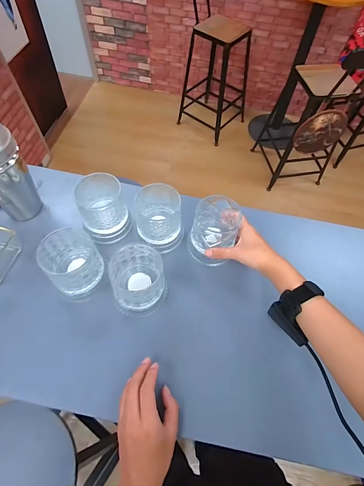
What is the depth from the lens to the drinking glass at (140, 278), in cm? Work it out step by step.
Edges: (137, 242), (137, 312)
Physical span parallel to the image plane ≈ 11.0 cm
Apparent span = 312 - 242 = 70 px
Focal length ≈ 280 px
Distance = focal length * physical span / apparent span = 280 * 11.0 / 70 = 44.0 cm
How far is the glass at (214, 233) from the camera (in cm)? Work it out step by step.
Edges: (225, 196), (206, 265)
Physical span parallel to the image plane ≈ 12.6 cm
Apparent span = sqrt((225 - 206)^2 + (265 - 196)^2) = 72 px
Distance = focal length * physical span / apparent span = 280 * 12.6 / 72 = 49.0 cm
